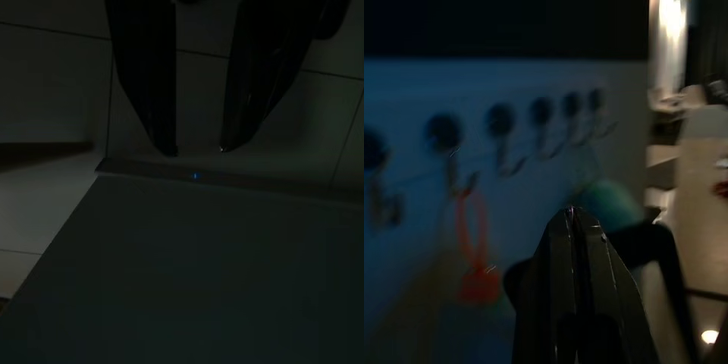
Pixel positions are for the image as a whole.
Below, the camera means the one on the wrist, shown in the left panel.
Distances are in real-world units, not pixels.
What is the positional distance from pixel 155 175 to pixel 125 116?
0.483ft

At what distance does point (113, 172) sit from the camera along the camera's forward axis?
2.141 ft

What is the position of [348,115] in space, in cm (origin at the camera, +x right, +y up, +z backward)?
(37.3, 14.9, -68.2)

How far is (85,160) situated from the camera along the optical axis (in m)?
0.71

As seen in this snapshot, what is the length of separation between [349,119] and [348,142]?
56 millimetres

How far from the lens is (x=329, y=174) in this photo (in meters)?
0.74

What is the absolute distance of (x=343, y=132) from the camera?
698 mm

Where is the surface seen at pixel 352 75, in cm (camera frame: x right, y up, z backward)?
(36.9, 23.0, -65.7)

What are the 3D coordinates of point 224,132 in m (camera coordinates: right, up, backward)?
(0.014, 0.016, -0.100)

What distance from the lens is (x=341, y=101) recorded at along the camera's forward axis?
0.67 m

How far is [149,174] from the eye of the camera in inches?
26.64

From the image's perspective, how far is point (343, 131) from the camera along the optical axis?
698 mm

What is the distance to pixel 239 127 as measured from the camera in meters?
0.09

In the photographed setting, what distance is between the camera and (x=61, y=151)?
21.74 inches
